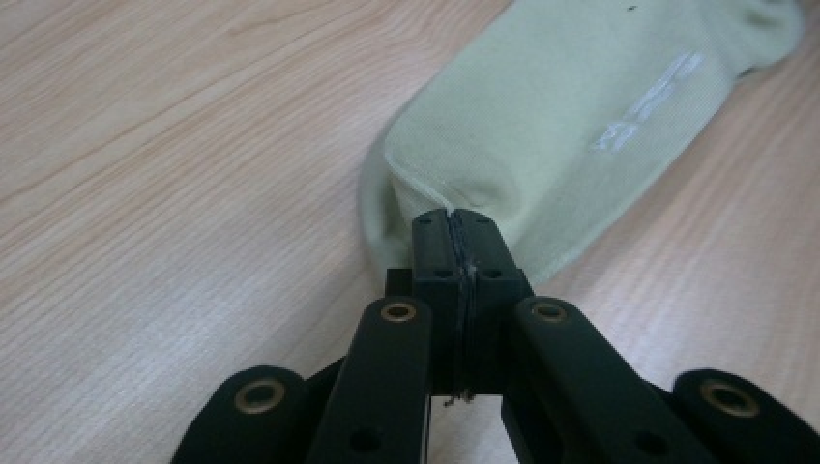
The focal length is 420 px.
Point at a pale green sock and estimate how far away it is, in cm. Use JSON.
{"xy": [550, 122], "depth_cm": 13.5}
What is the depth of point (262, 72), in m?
0.149
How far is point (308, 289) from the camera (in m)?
0.123
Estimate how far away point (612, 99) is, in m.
0.143
